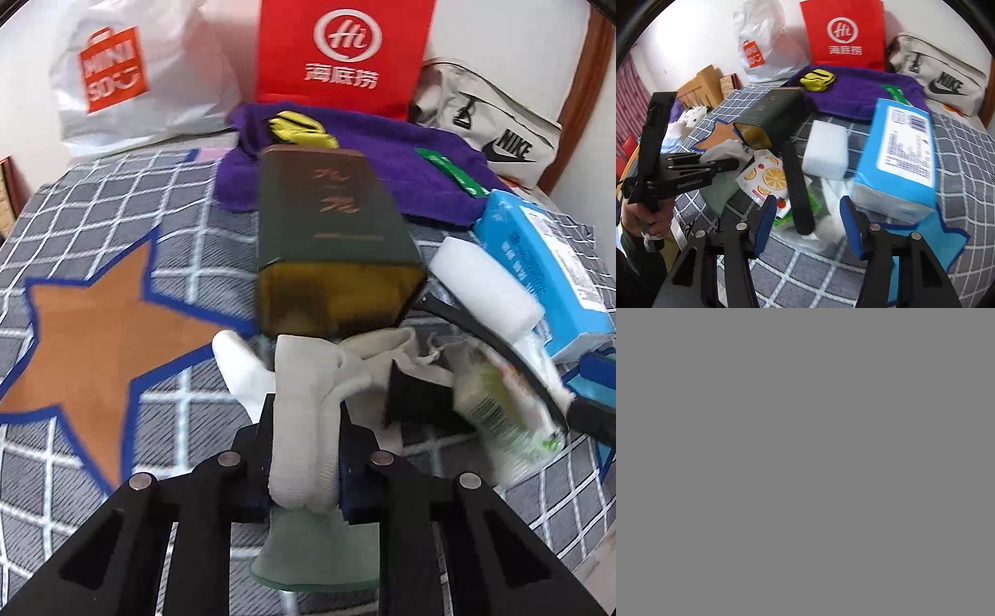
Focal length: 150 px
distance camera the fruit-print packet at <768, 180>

Approximately 6.4 in

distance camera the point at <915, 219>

Approximately 4.7 in

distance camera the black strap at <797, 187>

Approximately 5.9 in

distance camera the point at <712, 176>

Approximately 5.7 in

